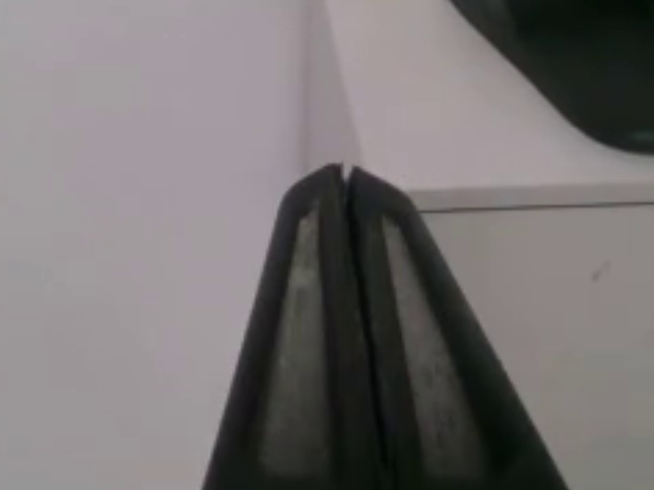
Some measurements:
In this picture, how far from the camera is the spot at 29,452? 64.7 cm.
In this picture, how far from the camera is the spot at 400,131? 28.2 cm.
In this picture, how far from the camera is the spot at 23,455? 64.8 cm.
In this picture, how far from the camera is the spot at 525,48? 31.7 cm.
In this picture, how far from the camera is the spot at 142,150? 51.1 cm.
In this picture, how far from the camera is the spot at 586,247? 28.3 cm.
